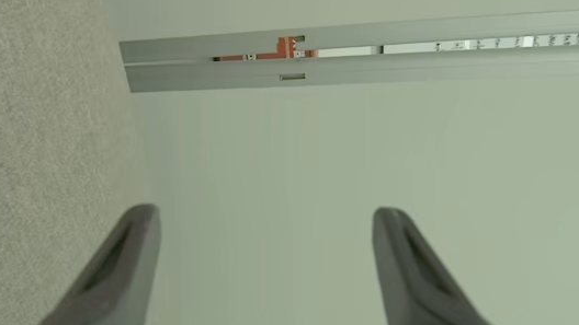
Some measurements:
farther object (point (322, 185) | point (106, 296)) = point (322, 185)
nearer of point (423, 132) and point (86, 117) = point (86, 117)
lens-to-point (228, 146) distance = 79.5 cm
